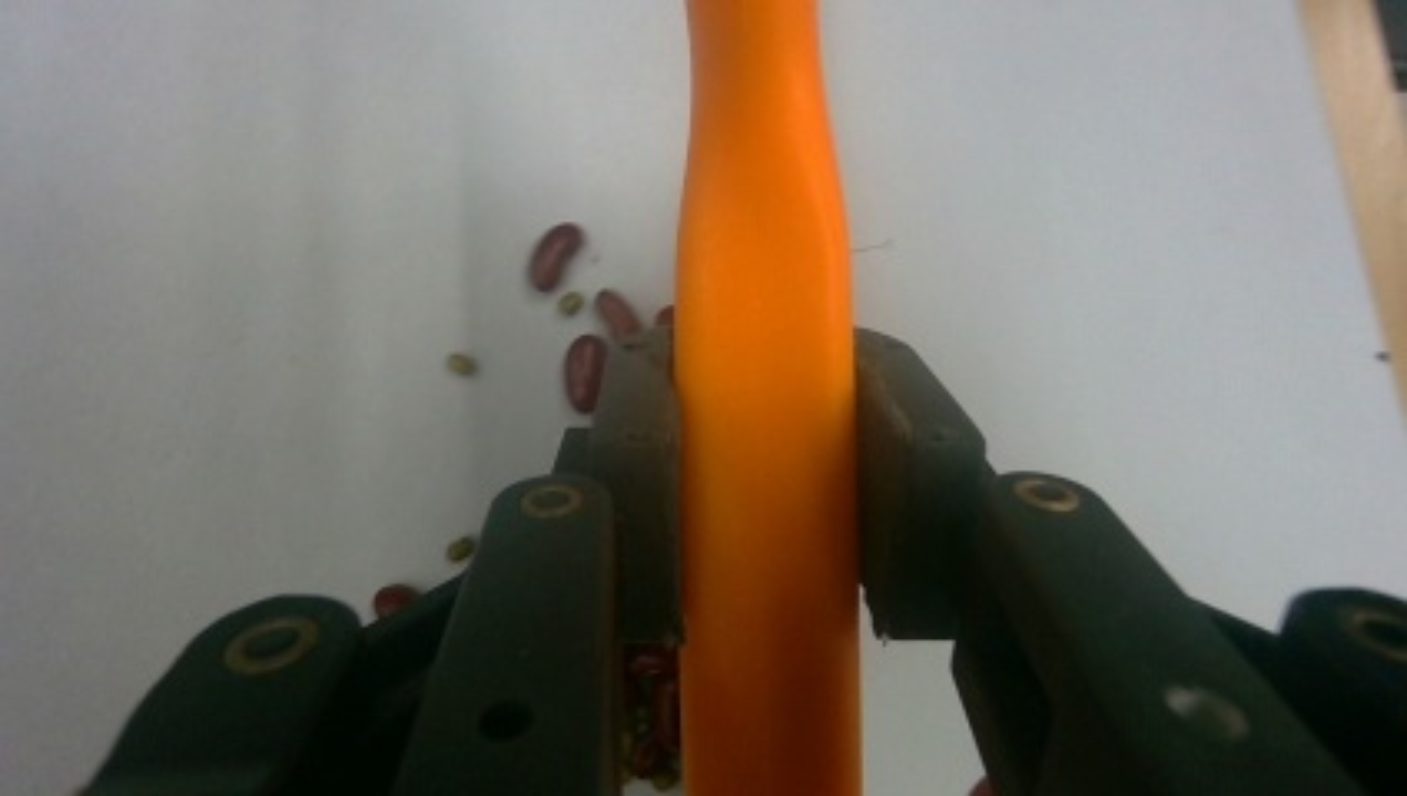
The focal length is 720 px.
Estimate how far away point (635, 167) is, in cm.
16.6
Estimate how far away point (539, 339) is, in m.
0.151
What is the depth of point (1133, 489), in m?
0.206
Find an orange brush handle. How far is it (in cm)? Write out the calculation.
Pixel: (764, 333)
Opposite edges: (678, 399), (854, 396)
Apparent size = √((854 − 678)² + (399 − 396)²) = 176 px
True size ≈ 2.0 cm
Distance from the camera = focal length × true size / apparent size = 720 × 2.0 / 176 = 8.2 cm
